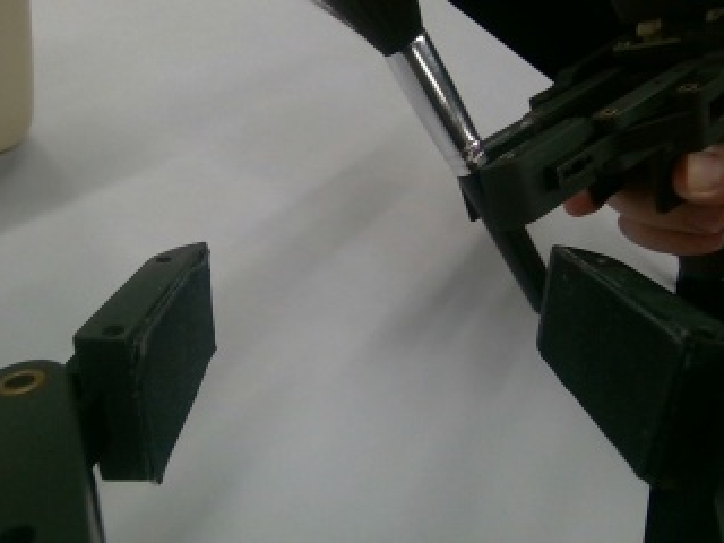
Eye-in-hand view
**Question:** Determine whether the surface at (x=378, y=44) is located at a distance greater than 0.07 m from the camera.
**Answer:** yes

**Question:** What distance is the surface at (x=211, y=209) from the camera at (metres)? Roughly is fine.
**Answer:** 0.21 m

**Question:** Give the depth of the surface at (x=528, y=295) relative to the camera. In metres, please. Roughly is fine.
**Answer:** 0.18 m

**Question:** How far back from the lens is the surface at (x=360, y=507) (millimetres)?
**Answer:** 172 mm

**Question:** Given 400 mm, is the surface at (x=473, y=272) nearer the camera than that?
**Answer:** yes

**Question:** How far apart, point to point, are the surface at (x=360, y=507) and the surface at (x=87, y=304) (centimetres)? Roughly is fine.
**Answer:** 12 cm

